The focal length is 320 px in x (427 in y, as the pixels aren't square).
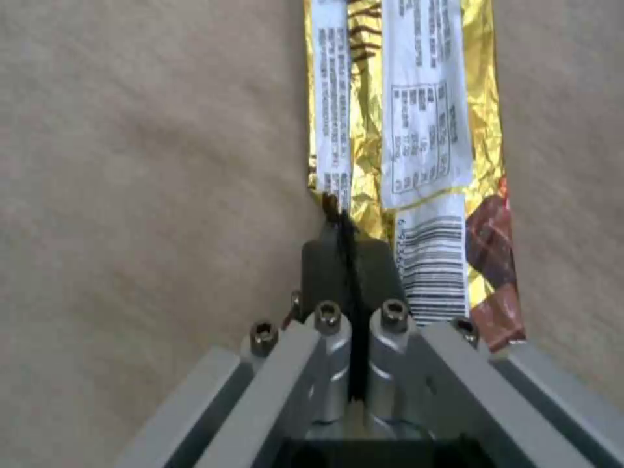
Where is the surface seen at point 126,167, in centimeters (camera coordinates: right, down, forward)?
(-8.1, -2.2, 13.6)

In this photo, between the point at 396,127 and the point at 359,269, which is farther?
the point at 396,127

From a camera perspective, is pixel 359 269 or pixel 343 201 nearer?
pixel 359 269

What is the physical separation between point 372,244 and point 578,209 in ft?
0.37

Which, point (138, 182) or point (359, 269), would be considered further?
point (138, 182)

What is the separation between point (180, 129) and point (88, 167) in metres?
0.04

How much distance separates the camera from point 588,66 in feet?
0.58

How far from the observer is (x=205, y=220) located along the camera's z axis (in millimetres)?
137

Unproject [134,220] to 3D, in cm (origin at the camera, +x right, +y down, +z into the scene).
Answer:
(-7.7, -0.4, 13.6)

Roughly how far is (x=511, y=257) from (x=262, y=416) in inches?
5.10

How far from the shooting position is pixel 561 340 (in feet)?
0.46

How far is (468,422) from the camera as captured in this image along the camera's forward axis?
0.07 m

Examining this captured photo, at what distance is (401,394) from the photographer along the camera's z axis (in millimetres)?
92

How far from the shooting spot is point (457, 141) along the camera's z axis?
145 mm

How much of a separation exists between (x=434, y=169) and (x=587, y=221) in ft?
0.27

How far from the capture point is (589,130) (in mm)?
166

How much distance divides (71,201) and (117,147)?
26 mm

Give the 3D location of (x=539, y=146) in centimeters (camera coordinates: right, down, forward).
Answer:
(11.4, -3.3, 15.9)

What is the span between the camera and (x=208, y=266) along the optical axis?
0.442 ft

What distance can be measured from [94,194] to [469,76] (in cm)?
17.3

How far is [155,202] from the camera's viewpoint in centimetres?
13.6
